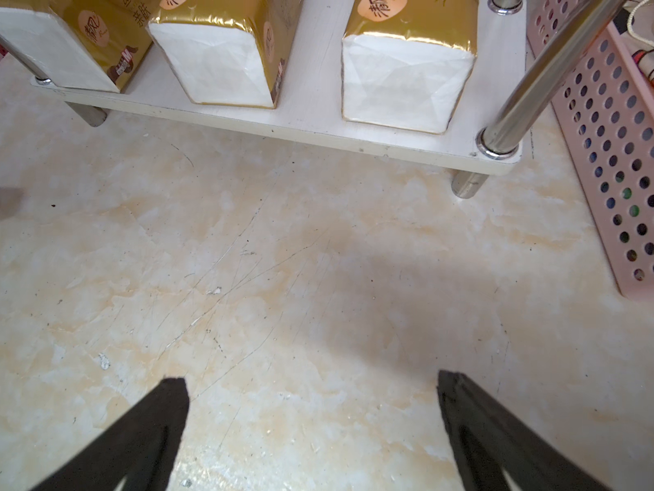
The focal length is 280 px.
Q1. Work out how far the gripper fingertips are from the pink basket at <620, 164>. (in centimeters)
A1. 30.9

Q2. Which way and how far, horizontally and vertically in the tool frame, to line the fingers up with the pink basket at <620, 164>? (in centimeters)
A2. right 25.5, up 4.0

